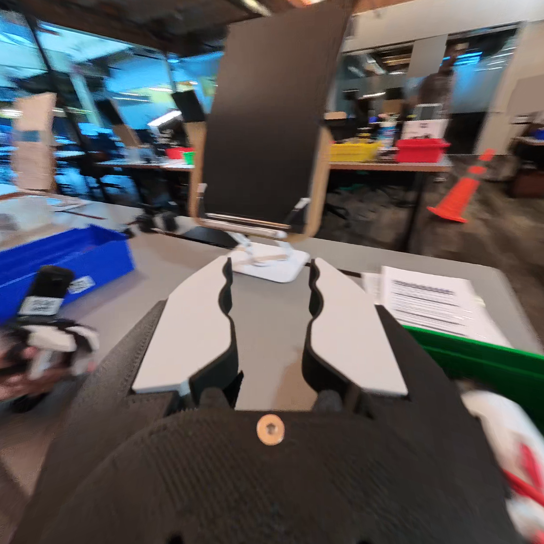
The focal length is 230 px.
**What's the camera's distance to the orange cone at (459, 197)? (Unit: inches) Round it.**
95

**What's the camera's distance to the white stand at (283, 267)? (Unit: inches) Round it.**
24

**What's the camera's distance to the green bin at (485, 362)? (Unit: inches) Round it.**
11

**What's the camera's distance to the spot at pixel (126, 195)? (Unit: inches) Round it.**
162

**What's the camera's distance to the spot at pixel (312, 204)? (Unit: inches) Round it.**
18

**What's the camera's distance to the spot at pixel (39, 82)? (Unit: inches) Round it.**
170

